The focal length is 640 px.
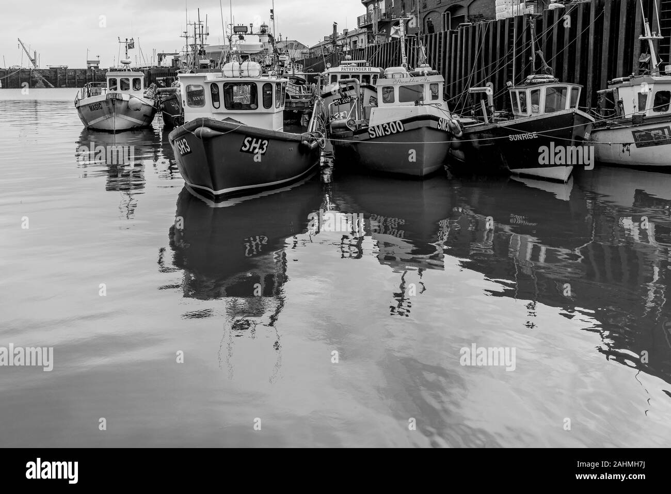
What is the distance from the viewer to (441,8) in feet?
154

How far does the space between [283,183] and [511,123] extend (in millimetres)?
5482

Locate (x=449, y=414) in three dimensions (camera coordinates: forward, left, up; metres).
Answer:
(4.76, -0.84, -1.24)

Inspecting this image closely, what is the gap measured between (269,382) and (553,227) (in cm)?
709

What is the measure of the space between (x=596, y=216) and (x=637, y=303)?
4926 millimetres

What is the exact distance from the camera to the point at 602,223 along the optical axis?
36.6ft

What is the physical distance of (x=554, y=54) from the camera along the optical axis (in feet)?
72.6

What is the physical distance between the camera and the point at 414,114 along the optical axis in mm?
15289

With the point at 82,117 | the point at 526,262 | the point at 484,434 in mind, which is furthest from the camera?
the point at 82,117

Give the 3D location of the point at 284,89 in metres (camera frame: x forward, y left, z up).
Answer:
(16.45, 1.30, 4.03)

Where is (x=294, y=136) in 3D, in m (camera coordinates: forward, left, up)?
(14.51, 0.91, 2.49)

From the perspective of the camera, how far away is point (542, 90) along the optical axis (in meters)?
16.1

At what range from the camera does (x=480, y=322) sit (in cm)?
652

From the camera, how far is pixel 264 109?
1519cm

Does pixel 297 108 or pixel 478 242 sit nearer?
pixel 478 242

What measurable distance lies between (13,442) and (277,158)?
10.2 m

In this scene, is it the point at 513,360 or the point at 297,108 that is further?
the point at 297,108

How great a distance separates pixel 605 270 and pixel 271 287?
4.32 meters

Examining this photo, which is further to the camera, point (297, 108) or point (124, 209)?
point (297, 108)

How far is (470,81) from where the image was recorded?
27.9 m

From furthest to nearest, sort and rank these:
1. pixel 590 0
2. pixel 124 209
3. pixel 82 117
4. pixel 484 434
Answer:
pixel 82 117, pixel 590 0, pixel 124 209, pixel 484 434

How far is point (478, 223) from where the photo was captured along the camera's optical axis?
37.0 ft

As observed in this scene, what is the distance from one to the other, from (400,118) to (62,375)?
36.4 ft
